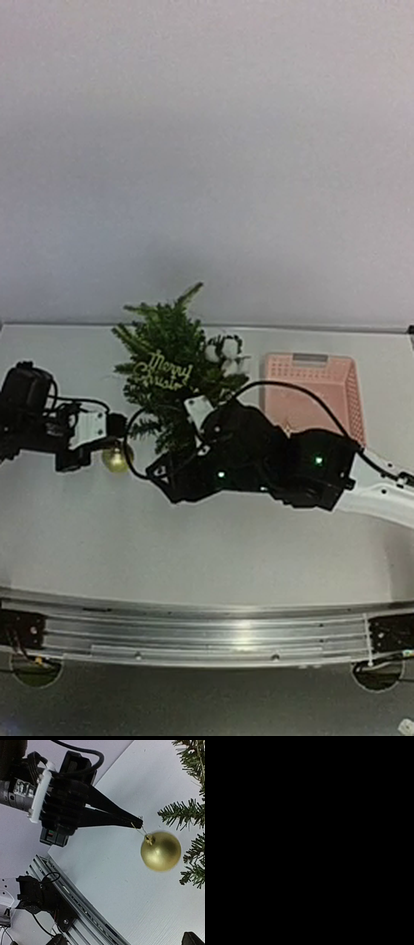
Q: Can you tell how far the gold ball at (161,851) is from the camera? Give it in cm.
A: 22.3 cm
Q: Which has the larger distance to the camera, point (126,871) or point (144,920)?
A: point (126,871)
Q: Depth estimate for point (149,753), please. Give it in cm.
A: 57.5 cm
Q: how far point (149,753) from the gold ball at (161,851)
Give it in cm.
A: 48.6 cm
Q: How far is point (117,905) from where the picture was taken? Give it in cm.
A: 43.3 cm
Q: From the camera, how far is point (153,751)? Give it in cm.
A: 56.9 cm
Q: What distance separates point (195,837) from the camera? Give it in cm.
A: 38.7 cm
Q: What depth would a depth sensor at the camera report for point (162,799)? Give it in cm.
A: 47.6 cm
